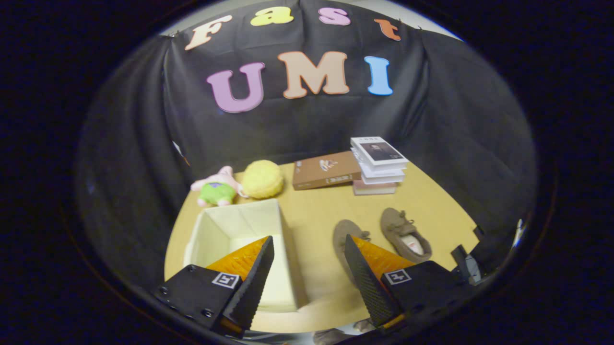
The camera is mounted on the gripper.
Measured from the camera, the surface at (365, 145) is 64.8 centimetres away.
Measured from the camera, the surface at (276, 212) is 34.5 centimetres away.
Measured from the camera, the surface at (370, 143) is 66.8 centimetres away.
